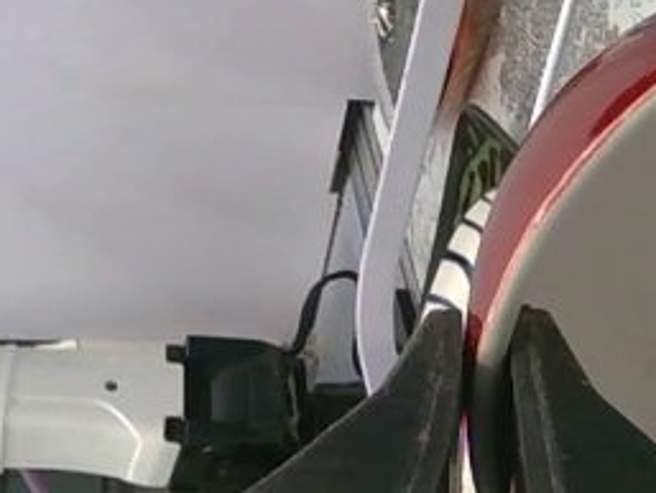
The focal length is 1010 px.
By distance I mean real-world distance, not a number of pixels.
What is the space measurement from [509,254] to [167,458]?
1.492 feet

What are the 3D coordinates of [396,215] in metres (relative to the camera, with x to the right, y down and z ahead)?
(0.018, -0.008, 0.257)

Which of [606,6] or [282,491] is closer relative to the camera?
[282,491]

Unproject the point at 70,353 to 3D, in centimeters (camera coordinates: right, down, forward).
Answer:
(-13.4, 5.6, 56.4)

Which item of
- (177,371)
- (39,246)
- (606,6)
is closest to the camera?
(606,6)

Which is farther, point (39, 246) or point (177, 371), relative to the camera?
point (39, 246)

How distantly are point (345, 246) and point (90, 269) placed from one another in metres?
0.23

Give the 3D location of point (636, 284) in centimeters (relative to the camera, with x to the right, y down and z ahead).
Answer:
(5.4, 0.7, 17.0)

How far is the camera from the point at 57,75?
31.26 inches

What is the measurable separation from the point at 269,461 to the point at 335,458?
18.99 inches

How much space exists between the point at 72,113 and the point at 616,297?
0.70 meters

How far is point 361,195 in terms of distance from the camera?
0.82 m

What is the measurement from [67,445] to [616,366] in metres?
0.42

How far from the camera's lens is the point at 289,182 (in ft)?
2.89

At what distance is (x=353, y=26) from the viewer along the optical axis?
2.580 ft

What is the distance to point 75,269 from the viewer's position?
0.92m

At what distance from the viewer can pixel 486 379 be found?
0.12m

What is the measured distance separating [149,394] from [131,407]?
1.1 cm

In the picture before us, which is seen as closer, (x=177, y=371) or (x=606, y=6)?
(x=606, y=6)

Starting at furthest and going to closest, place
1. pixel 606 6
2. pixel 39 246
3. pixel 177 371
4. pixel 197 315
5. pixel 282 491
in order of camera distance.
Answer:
1. pixel 197 315
2. pixel 39 246
3. pixel 177 371
4. pixel 606 6
5. pixel 282 491

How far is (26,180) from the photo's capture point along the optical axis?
2.802 ft

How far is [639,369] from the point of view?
17.3cm

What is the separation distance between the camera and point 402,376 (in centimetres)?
11.4
